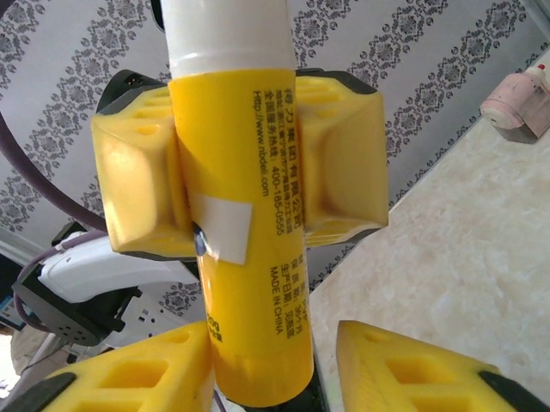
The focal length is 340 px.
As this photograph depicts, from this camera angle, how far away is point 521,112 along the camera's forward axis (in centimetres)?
46.6

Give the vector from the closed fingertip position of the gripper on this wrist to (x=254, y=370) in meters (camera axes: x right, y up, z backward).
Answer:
(-0.005, 0.001, 0.021)

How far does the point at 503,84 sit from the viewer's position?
481 mm

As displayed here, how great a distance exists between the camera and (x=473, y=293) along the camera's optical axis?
1.417 ft

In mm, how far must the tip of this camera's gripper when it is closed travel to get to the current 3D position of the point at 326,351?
553

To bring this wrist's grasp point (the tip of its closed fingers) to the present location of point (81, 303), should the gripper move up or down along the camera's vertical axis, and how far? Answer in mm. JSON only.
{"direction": "down", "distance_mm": 68}

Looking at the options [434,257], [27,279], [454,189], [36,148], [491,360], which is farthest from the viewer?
[36,148]

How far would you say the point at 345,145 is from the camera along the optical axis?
0.218 feet

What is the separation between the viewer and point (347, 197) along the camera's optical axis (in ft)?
0.223

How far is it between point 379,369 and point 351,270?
63.1cm

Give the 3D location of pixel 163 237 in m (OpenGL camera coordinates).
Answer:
(-0.022, -0.006, -0.068)

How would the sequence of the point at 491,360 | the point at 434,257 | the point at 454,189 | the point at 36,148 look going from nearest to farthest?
the point at 491,360, the point at 434,257, the point at 454,189, the point at 36,148

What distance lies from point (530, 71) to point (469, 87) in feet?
0.691

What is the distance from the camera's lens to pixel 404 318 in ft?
1.644

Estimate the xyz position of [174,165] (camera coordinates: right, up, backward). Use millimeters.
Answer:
(-19, 8, -63)

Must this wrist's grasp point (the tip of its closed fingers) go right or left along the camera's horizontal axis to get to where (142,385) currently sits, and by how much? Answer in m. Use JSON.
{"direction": "left", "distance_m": 0.029}

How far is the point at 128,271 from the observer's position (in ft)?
1.027

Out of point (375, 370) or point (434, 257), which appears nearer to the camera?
point (375, 370)

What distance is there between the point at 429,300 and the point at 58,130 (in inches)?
28.32

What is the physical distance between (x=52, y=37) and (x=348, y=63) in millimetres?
530

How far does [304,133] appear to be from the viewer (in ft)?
0.208

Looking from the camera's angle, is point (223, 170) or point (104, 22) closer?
point (223, 170)

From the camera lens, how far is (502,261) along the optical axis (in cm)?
42.6

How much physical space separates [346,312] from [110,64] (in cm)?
62.1

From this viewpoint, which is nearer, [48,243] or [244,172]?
[244,172]

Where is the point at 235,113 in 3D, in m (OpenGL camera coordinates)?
(-0.007, 0.017, -0.060)
